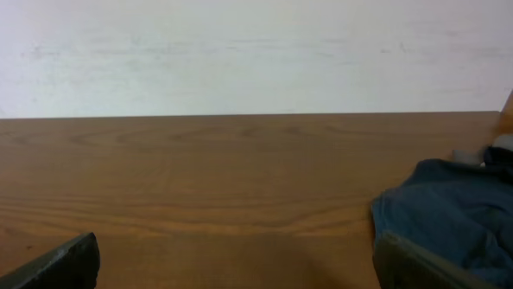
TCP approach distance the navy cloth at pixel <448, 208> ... 17.8 cm
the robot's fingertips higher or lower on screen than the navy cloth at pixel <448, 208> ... lower
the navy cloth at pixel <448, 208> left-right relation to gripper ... right
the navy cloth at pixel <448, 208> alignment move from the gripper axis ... right: 23.2 cm; down: 11.0 cm
